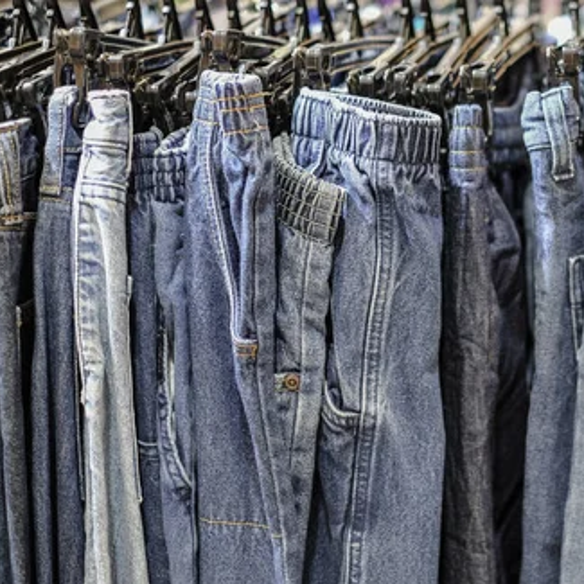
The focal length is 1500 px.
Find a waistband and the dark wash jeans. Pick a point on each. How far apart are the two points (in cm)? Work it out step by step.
Waistband: pixel (369, 128), depth ≈ 91.5 cm
Dark wash jeans: pixel (236, 401), depth ≈ 92.5 cm
Difference across the image ≈ 18.6 cm
Depth difference = 92.5 - 91.5 = 1.0 cm
Distance = √(difference across the image² + depth difference²) = √(18.6² + 1.0²) = 18.6 cm
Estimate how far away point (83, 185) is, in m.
0.91
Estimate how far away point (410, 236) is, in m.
0.93
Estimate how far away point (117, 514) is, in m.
0.94
